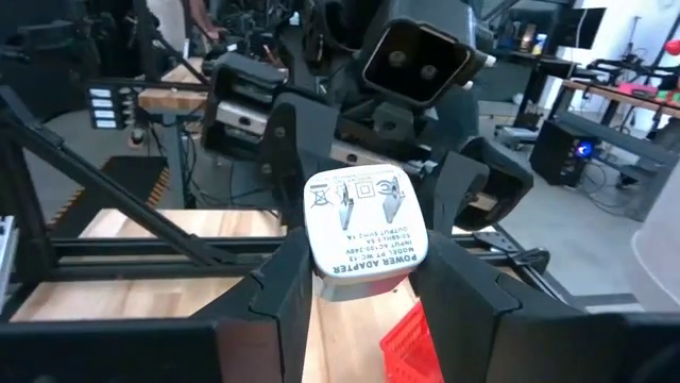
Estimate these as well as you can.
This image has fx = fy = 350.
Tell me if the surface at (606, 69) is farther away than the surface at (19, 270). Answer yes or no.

Yes

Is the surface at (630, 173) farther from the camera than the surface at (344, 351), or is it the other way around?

The surface at (630, 173)

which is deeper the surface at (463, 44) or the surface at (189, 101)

The surface at (189, 101)

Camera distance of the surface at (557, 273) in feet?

6.8 ft

